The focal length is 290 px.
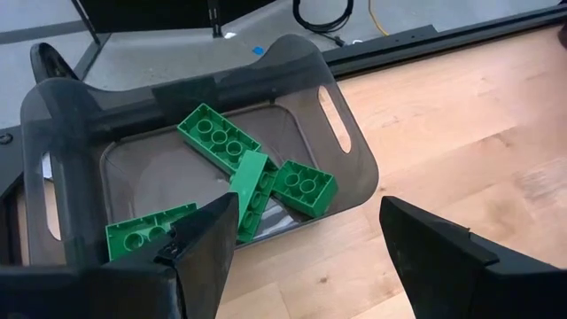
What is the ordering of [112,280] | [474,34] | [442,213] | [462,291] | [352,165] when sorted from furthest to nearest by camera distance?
[474,34] > [442,213] > [352,165] > [462,291] > [112,280]

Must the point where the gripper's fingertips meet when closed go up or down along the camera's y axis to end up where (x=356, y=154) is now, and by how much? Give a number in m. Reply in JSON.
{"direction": "up", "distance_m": 0.025}

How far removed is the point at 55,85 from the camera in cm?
18.1

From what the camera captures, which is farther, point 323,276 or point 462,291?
point 323,276

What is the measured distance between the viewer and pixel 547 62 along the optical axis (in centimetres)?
36.5

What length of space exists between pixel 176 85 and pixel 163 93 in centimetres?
1.3

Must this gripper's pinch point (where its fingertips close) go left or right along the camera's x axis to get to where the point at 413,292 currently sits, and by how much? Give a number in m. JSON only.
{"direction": "right", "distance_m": 0.028}

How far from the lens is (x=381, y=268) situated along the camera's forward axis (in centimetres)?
24.0

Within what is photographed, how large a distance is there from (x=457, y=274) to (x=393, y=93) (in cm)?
28.1

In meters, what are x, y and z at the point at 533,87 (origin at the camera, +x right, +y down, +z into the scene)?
(0.302, -0.092, 0.345)

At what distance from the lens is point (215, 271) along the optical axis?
0.081 meters

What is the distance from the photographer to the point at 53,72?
0.750ft

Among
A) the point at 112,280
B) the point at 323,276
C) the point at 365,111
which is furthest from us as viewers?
the point at 365,111

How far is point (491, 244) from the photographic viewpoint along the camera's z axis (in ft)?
0.222

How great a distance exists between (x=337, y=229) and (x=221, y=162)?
0.114m

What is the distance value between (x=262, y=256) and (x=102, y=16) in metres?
1.392

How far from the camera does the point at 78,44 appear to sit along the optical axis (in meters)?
1.236

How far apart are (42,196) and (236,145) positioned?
0.425 feet

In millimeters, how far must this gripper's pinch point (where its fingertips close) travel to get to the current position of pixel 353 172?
110

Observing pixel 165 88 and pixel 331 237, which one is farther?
pixel 331 237

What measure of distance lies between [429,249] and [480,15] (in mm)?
1991

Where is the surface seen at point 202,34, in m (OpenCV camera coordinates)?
(-0.395, -0.608, 1.351)

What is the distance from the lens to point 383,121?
0.298 m

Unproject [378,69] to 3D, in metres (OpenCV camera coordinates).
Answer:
(0.105, -0.105, 0.324)

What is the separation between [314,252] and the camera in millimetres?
239

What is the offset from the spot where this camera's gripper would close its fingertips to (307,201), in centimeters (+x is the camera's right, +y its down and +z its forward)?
(0.7, 1.2, 12.0)

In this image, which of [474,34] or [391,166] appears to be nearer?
[391,166]
